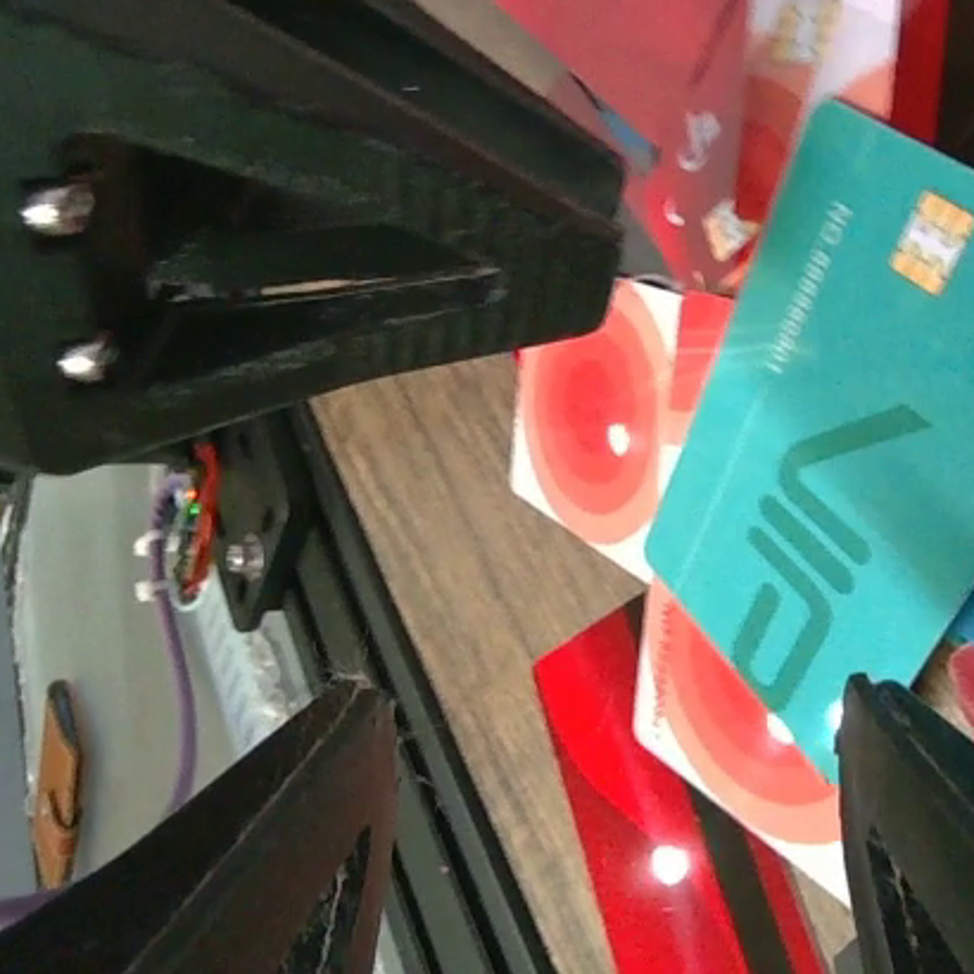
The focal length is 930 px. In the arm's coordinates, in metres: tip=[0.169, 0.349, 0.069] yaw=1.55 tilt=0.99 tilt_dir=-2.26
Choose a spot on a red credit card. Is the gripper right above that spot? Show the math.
Red credit card: at (697, 901)
Going straight down, the gripper lands at: (891, 681)
Error right in the picture: about -0.046 m
Error up in the picture: about -0.046 m
Picture right, in the arm's axes = (cos(yaw), sin(yaw)) = (cos(1.55), sin(1.55)) = (0.021, 1.000)
Picture up, in the arm's axes = (-sin(yaw), cos(yaw)) = (-1.000, 0.021)
Move = error right * picture right + error up * picture up = -0.046 * (0.021, 1.000) + (-0.046) * (-1.000, 0.021) = (0.045, -0.047) m
Goal = tip + move = (0.169, 0.349) + (0.045, -0.047) = (0.214, 0.302) m
Distance to move = sqrt(0.045^2 + (-0.047)^2) = 0.065 m
Lined up (within 0.02 m)? 0.065 >= 0.02, so no
